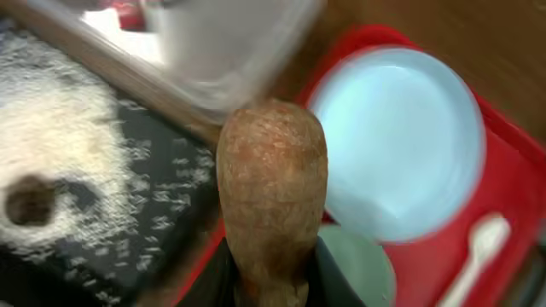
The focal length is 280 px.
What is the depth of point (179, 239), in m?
0.259
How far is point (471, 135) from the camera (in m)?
0.284
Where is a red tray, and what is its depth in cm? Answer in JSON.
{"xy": [427, 260], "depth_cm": 30.3}
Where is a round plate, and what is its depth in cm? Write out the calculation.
Location: (393, 106)
Edge pixels: (385, 49), (416, 237)
Apparent size = √((416 − 385)² + (237 − 49)²) = 191 px
Physical size ≈ 18.9 cm
Distance = focal length × physical size / apparent size = 280 × 18.9 / 191 = 27.7 cm
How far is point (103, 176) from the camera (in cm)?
24.7
